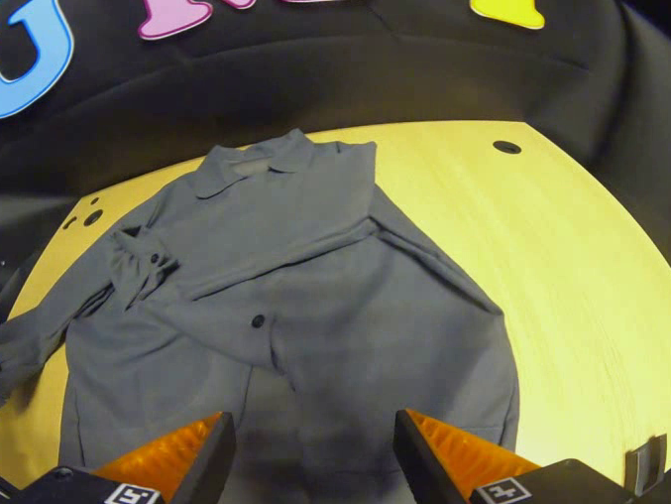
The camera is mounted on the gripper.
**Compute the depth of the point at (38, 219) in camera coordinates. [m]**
It's 0.585 metres away.

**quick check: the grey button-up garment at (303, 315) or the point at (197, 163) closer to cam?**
The grey button-up garment at (303, 315), by the look of it.

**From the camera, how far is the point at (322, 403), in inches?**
Estimated at 8.8 inches.

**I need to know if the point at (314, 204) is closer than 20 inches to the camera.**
yes

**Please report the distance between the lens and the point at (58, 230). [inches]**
About 22.2 inches.

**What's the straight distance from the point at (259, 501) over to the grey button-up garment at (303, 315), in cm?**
About 19.7 centimetres.

